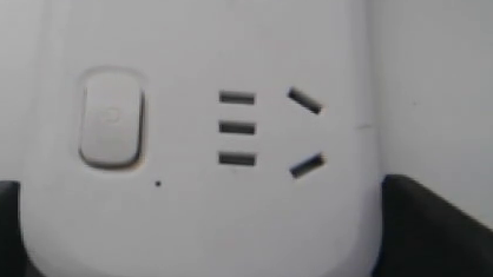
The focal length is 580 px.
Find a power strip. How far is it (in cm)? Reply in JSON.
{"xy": [203, 163], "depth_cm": 11.3}
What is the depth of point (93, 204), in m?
0.108
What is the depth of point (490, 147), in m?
0.156
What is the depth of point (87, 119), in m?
0.113
